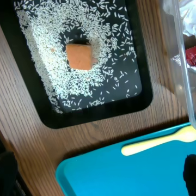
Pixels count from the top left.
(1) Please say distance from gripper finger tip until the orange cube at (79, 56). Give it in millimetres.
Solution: The orange cube at (79, 56) is 200 mm away.
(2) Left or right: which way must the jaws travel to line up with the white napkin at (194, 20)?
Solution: From what I can see, right.
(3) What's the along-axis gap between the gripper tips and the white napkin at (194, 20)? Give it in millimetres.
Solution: Estimated 174 mm.
